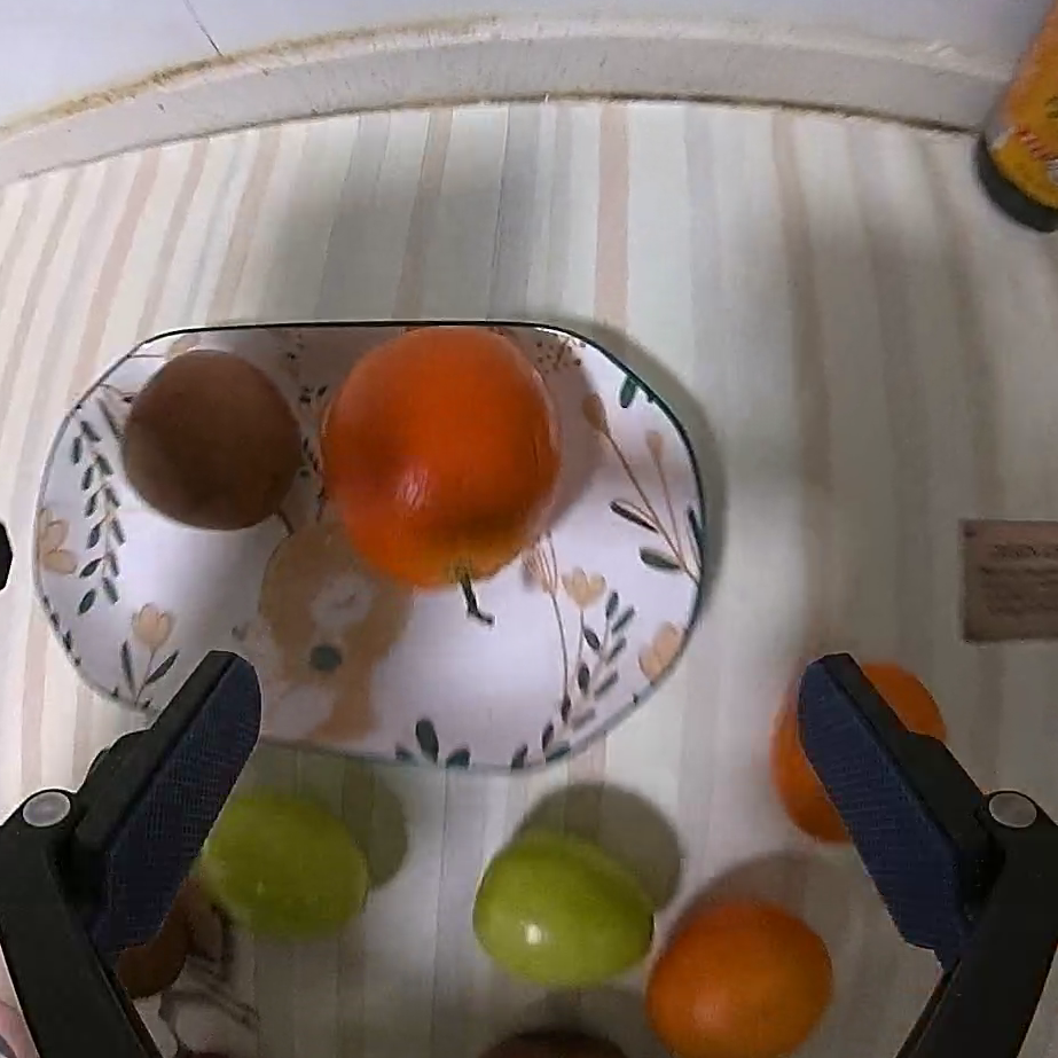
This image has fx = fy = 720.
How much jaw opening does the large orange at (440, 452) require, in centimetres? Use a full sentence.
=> The estimated width of the large orange at (440, 452) is 7.1 cm.
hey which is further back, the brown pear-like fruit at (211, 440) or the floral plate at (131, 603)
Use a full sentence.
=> Of the brown pear-like fruit at (211, 440) and the floral plate at (131, 603), the one sitting further away is the floral plate.
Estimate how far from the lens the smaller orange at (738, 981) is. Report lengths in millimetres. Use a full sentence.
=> The estimated depth of the smaller orange at (738, 981) from the camera is 173 mm.
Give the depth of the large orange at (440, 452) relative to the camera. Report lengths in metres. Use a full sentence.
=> The large orange at (440, 452) has a depth from the camera of 0.195 m.
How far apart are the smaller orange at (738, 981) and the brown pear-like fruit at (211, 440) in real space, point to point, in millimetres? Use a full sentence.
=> distance from the smaller orange at (738, 981) to the brown pear-like fruit at (211, 440) is roughly 244 mm
